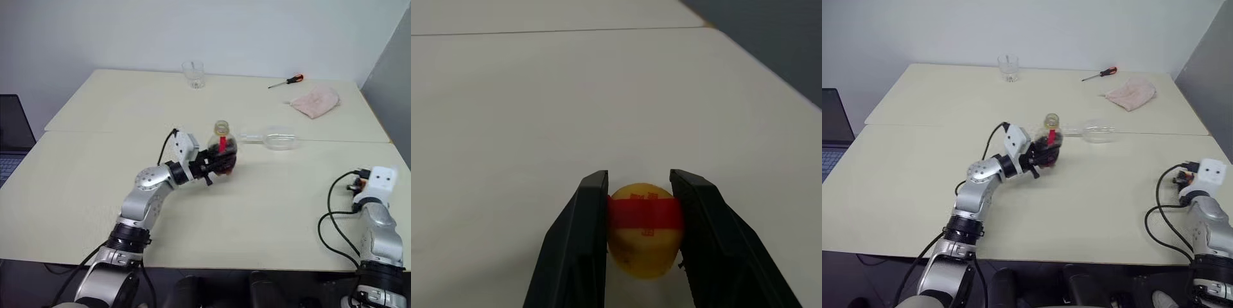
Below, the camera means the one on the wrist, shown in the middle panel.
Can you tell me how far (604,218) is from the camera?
7.8cm

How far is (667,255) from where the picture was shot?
0.256 ft

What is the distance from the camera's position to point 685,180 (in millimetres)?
84

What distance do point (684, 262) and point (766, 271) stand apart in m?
0.027

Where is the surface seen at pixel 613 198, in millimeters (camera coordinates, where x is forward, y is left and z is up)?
(85, 0, -15)

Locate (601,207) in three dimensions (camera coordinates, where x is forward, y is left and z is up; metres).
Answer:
(0.073, 0.003, -0.015)

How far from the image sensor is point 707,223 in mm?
65

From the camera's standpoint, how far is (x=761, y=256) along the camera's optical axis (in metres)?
0.060

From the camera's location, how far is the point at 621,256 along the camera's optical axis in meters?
0.081

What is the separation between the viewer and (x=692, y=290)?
74mm

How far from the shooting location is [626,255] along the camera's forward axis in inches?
3.11

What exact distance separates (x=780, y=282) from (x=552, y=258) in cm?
5.2

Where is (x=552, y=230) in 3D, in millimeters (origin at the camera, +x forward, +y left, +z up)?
(65, 16, -20)

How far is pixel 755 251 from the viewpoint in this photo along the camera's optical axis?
0.060 metres
